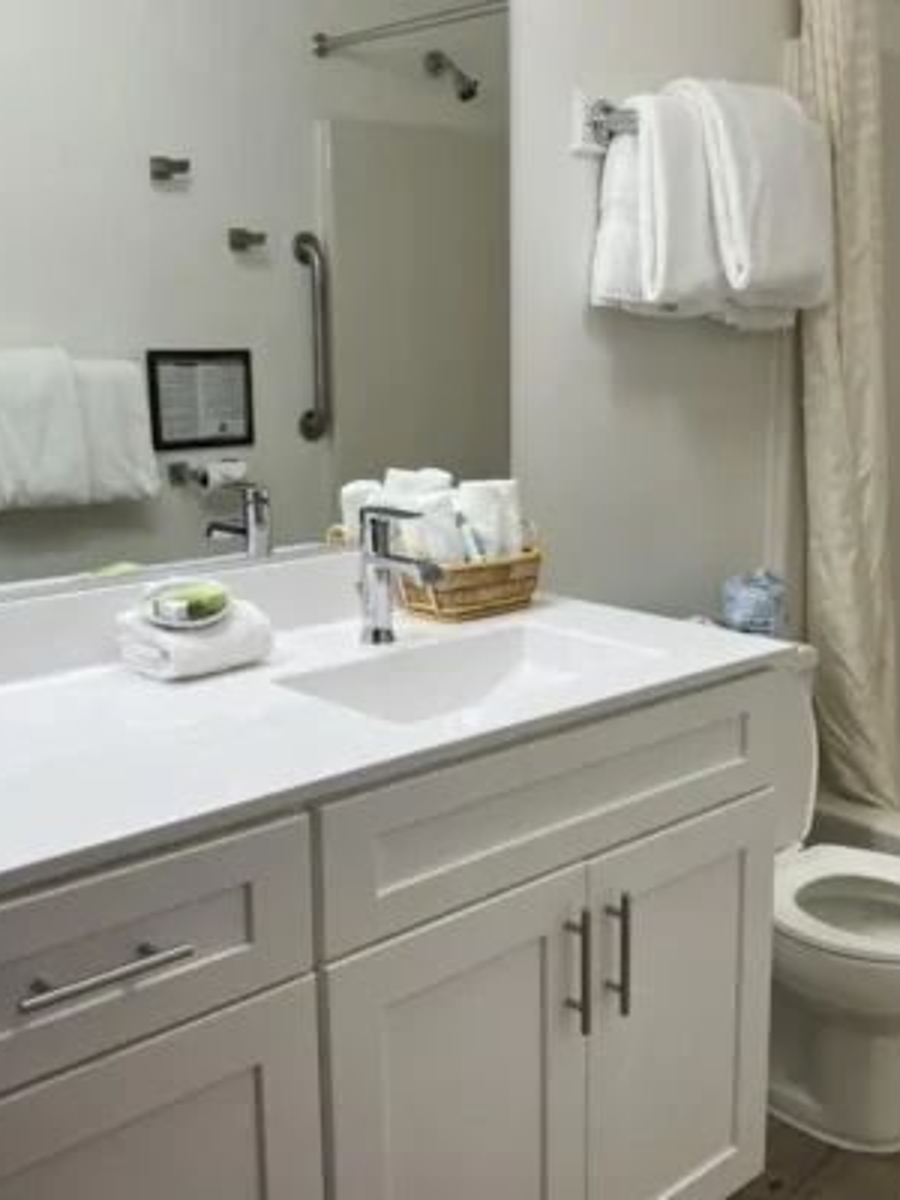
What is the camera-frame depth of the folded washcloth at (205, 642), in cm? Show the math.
Edge pixels: (117, 648), (273, 632)
Physical size parallel to the image plane ≈ 19.1 cm
Size in pixels = √((273 - 117)² + (648 - 632)²) = 157 px
Focal length ≈ 1340 px
Distance from the camera = focal length · physical size / size in pixels = 1340 · 19.1 / 157 = 163.0 cm
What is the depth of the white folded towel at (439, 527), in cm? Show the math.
Edge pixels: (438, 492), (438, 565)
Physical size parallel to the image plane ≈ 10.5 cm
Size in pixels = 565 - 492 = 73 px
Distance from the camera = focal length · physical size / size in pixels = 1340 · 10.5 / 73 = 192.7 cm
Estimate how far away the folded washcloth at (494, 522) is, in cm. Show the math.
Edge pixels: (489, 479), (489, 557)
Physical size parallel to the image plane ≈ 11.2 cm
Size in pixels = 557 - 479 = 78 px
Distance from the camera = focal length · physical size / size in pixels = 1340 · 11.2 / 78 = 192.4 cm
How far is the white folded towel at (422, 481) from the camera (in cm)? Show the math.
Edge pixels: (382, 481), (453, 481)
Physical size parallel to the image plane ≈ 10.6 cm
Size in pixels = 453 - 382 = 71 px
Distance from the camera = focal length · physical size / size in pixels = 1340 · 10.6 / 71 = 200.1 cm
